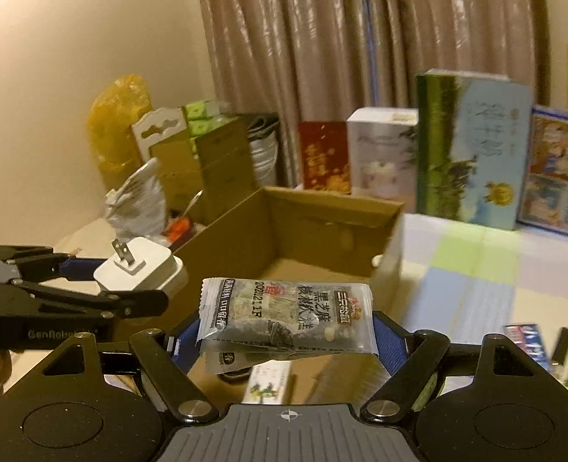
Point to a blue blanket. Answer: not in view
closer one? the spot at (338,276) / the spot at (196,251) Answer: spot at (196,251)
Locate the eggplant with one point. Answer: not found
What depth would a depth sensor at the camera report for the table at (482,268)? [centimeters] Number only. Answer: 43.3
